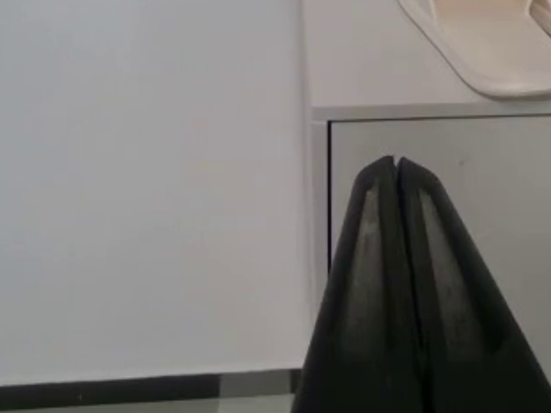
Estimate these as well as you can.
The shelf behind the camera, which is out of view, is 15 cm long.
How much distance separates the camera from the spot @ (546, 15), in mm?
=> ~314 mm.
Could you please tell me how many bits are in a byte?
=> Eight bits.
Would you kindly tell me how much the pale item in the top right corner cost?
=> Sorry, the photo can't show that.
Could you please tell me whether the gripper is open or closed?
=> The gripper appears to be closed, with its two fingertips together.
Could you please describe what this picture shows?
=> Two dark, tapered gripper fingers point up in front of smooth white and pale grey surfaces, with part of a cream-coloured object in the top right corner and a dark strip along the bottom left.
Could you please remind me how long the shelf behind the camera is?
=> The shelf behind the camera is 15 cm long.
